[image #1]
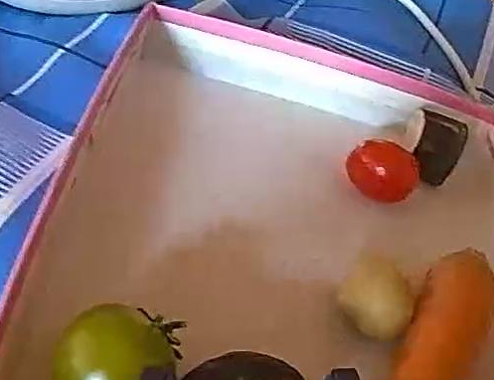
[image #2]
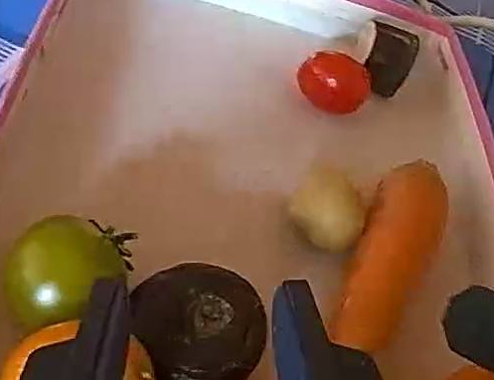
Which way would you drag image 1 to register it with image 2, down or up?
Up.

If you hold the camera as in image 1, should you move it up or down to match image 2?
Down.

